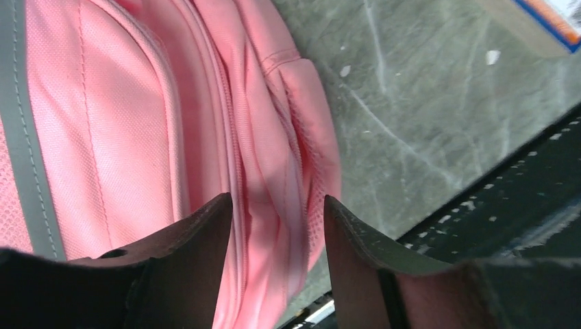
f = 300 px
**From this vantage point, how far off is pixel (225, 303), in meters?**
0.161 m

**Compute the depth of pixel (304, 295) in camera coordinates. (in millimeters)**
255 mm

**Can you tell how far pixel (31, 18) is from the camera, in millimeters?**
112 mm

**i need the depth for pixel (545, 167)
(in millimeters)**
234 mm

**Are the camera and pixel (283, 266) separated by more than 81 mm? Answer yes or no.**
yes

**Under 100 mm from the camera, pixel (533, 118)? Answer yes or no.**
no

